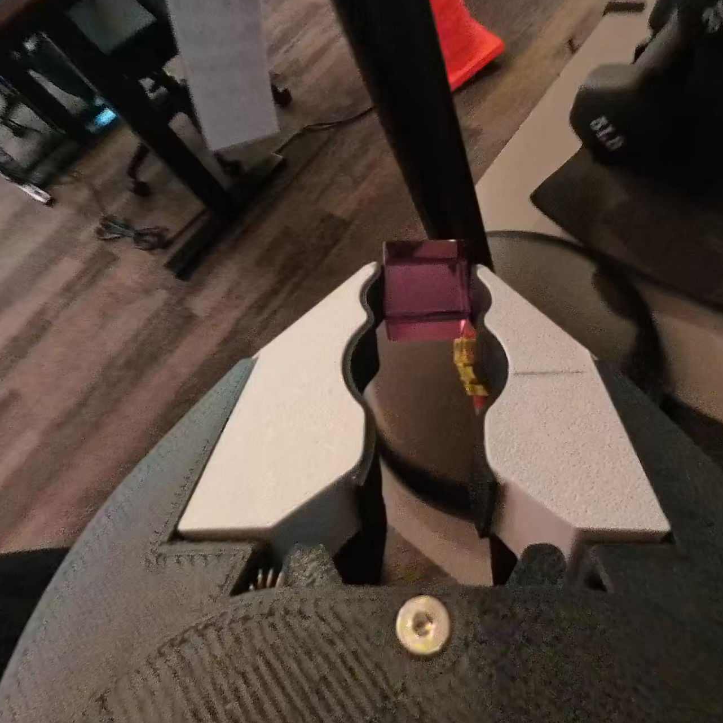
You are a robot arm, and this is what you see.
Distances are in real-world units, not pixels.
The spot at (247, 76) to the spot at (142, 326), how far?

0.83 m

Between the spot at (265, 132) and the spot at (406, 176), which is further from where the shot was taken?

the spot at (265, 132)

Tell which is farther away: the spot at (142, 326) or the spot at (247, 76).

the spot at (142, 326)

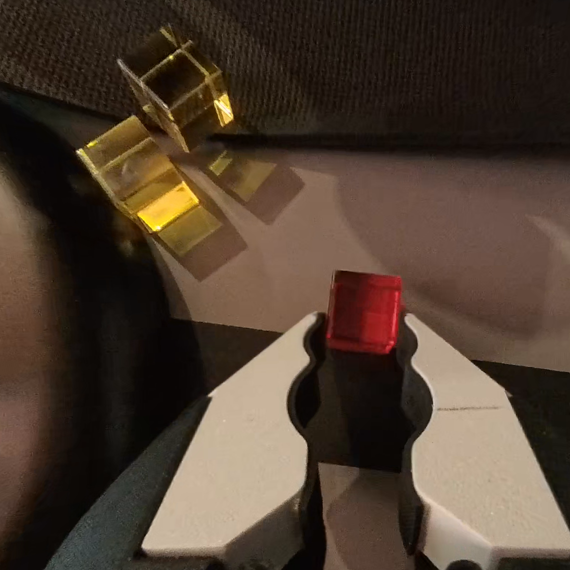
The spot at (158, 334) to the spot at (519, 508), how far?

0.14 m

Between the spot at (519, 508) and the spot at (158, 334), which is further from where the shot was taken?

the spot at (158, 334)

Tell which is farther away: the spot at (500, 174) or the spot at (259, 460).

the spot at (500, 174)

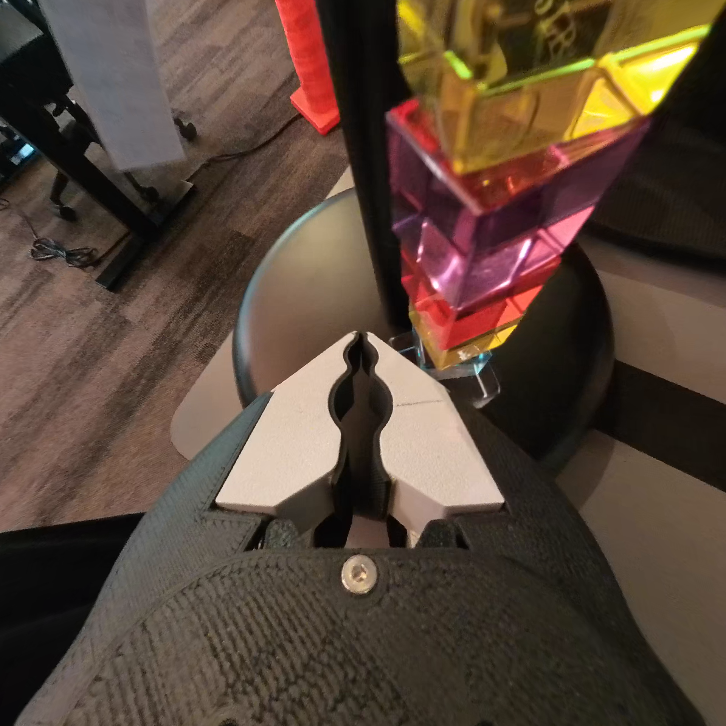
The spot at (191, 245) to the spot at (677, 580), how far?

1.48 m

Between the spot at (677, 580) and the spot at (155, 321), which is further from where the shot was taken?

the spot at (155, 321)

Tell which is farther away: the spot at (191, 245) or the spot at (392, 356).

the spot at (191, 245)

